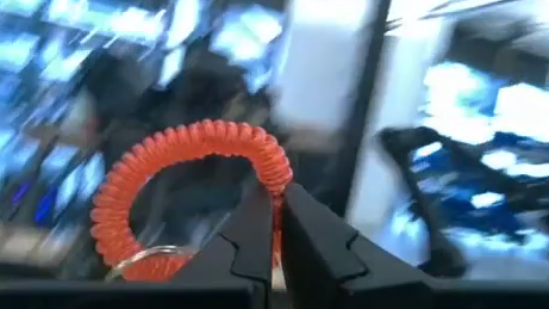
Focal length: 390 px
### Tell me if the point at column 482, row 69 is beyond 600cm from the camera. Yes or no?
No

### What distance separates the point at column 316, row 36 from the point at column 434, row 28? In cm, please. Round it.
154cm

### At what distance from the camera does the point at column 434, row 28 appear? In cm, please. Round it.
399cm

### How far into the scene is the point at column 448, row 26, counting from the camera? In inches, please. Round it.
156in

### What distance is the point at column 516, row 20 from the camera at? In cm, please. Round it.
391cm

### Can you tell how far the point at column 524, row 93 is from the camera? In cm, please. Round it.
412cm

